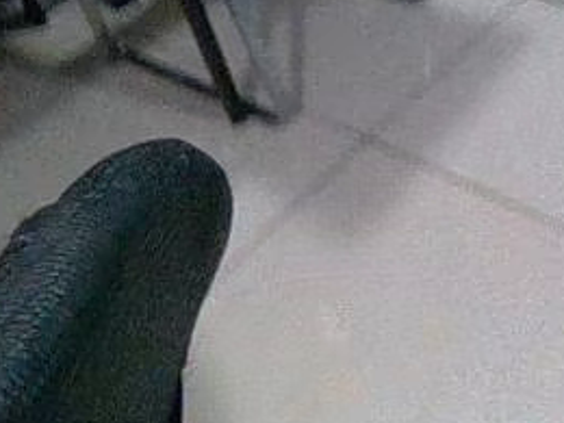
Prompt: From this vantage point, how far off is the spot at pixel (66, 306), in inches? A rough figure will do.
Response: Around 3 inches

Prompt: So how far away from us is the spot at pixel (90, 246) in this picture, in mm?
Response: Around 77 millimetres

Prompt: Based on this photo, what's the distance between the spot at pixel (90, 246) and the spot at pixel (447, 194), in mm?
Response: Around 1105 millimetres

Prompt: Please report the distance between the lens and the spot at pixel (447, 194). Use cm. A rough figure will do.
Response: Around 116 centimetres

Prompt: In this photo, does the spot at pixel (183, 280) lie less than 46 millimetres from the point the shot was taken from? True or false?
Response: False

